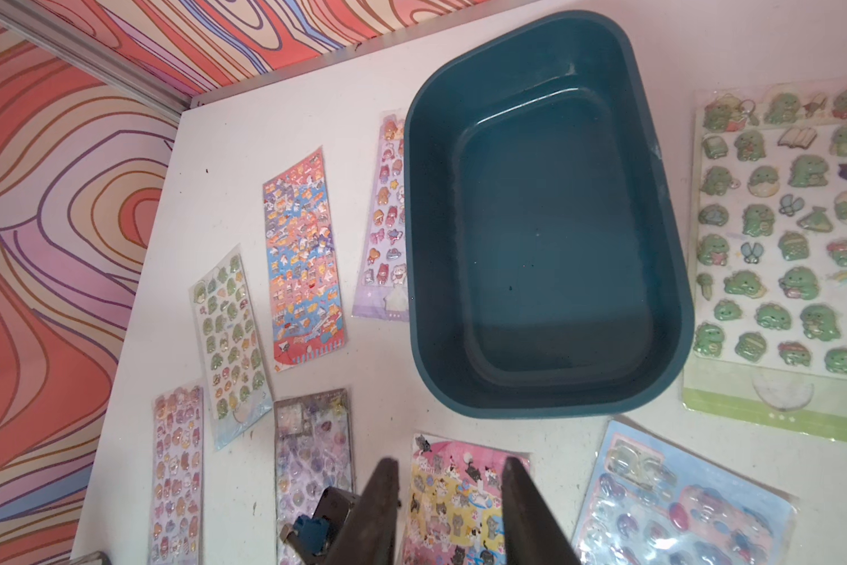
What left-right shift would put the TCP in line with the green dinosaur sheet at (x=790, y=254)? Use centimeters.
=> Looks like 20.8 cm right.
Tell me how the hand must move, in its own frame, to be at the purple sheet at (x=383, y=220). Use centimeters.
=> It's 6.8 cm left, 4.6 cm down and 29.8 cm forward in the gripper's frame.
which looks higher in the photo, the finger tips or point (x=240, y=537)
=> The finger tips are higher in the photo.
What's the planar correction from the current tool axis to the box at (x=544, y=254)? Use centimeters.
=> Aligning the claw with the box at (x=544, y=254) in the end effector's frame takes 7.5 cm right and 3.9 cm down.
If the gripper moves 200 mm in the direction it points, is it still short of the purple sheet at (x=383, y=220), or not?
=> yes
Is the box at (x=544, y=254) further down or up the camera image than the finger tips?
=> The box at (x=544, y=254) is further up in the camera image.
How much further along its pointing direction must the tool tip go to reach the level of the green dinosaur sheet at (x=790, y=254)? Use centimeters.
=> The green dinosaur sheet at (x=790, y=254): 14.7 cm.
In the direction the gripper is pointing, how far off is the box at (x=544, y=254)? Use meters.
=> The box at (x=544, y=254): 0.208 m.
